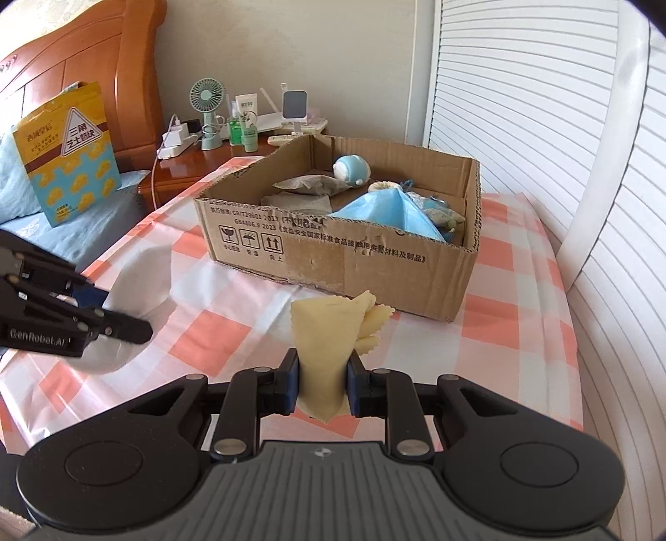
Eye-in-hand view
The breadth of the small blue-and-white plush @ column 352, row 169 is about 49mm.
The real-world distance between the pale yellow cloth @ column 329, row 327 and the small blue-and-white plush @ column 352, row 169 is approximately 289mm.
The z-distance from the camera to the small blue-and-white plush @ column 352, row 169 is 377mm.
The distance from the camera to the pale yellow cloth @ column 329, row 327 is 143mm.
